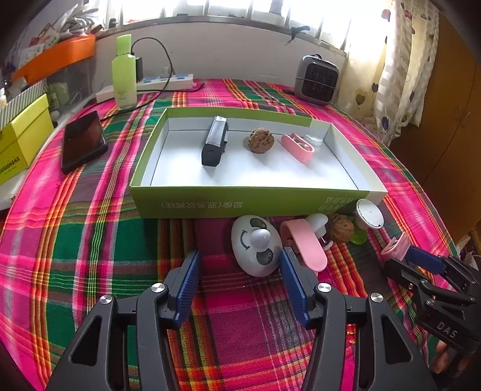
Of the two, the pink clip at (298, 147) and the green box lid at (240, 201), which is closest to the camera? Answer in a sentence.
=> Depth-wise, of the pink clip at (298, 147) and the green box lid at (240, 201), the nearer is the green box lid.
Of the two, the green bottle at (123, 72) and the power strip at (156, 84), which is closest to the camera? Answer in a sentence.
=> Depth-wise, of the green bottle at (123, 72) and the power strip at (156, 84), the nearer is the green bottle.
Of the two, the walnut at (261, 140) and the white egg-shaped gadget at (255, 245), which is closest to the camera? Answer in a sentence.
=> Depth-wise, of the walnut at (261, 140) and the white egg-shaped gadget at (255, 245), the nearer is the white egg-shaped gadget.
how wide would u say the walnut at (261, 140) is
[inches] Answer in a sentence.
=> The physical width of the walnut at (261, 140) comes out to 1.2 inches.
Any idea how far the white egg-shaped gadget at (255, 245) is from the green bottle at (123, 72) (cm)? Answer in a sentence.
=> The Euclidean distance from the white egg-shaped gadget at (255, 245) to the green bottle at (123, 72) measures 36.0 centimeters.
